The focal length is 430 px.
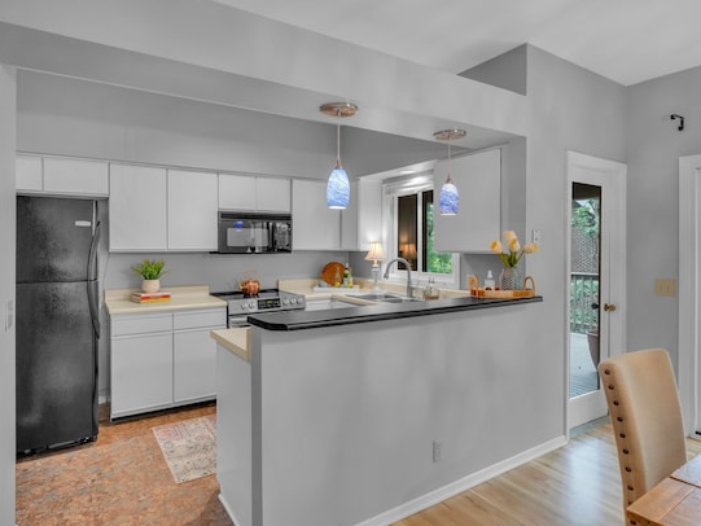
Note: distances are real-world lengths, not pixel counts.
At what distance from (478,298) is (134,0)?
93.6 inches

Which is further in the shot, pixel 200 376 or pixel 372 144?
pixel 372 144

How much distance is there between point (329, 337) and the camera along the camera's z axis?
6.63 ft

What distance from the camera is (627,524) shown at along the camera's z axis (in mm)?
1312

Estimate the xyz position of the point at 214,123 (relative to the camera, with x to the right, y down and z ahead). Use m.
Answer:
(-1.31, -1.34, 4.05)

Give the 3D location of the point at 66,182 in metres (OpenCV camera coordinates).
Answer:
(-2.28, -0.65, 3.31)

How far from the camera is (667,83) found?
3.49m

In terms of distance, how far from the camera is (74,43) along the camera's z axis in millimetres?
1513

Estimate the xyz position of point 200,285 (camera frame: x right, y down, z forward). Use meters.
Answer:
(-1.51, 0.23, 4.20)

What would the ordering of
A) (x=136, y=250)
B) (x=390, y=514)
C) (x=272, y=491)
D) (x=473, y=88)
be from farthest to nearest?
(x=136, y=250) → (x=473, y=88) → (x=390, y=514) → (x=272, y=491)

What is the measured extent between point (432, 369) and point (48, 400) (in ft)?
8.36

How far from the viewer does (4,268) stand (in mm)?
1679

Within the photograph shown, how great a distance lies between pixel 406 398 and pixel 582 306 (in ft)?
7.21

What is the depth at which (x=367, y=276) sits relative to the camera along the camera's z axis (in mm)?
4958

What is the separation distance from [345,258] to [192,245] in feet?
6.31

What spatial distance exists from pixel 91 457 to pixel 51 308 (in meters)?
1.04

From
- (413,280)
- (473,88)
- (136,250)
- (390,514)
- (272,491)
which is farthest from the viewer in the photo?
(413,280)

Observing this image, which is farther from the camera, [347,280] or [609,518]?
[347,280]

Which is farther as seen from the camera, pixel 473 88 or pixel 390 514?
pixel 473 88

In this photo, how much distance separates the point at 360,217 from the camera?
4.73m

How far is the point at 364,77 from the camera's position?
2.17 m

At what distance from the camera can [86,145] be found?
11.2ft

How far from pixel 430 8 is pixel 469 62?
908 millimetres
